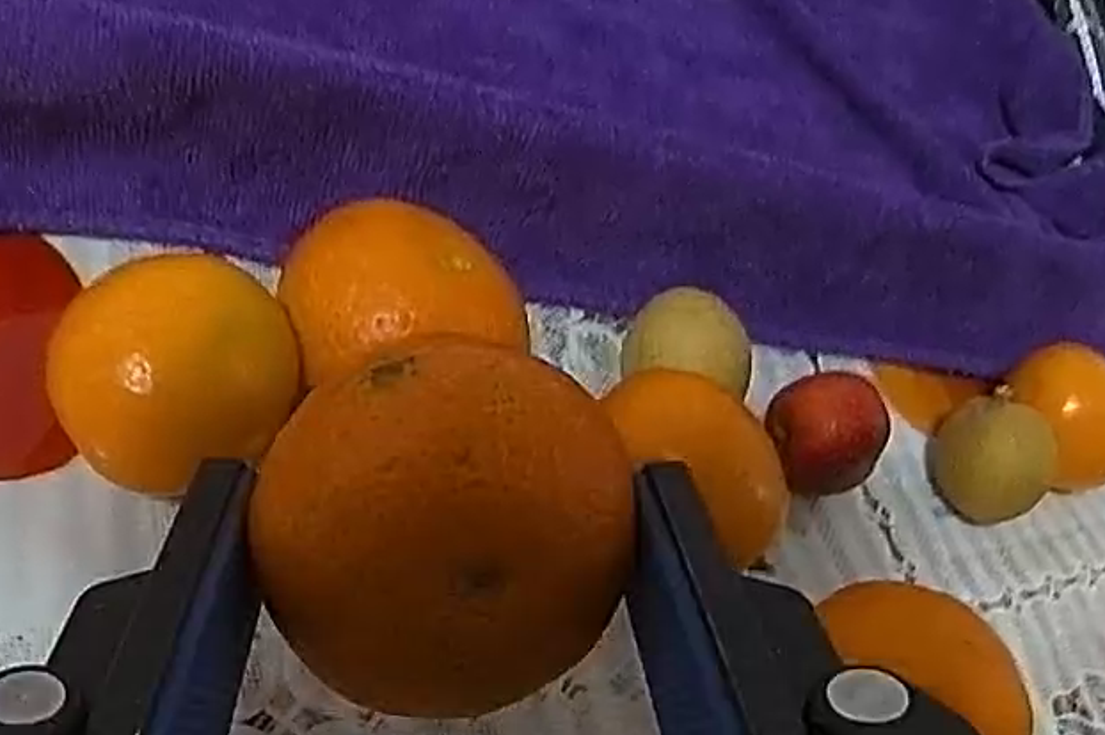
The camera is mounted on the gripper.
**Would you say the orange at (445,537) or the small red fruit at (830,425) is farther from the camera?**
the small red fruit

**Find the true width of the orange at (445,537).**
I'd estimate 3.9 cm.

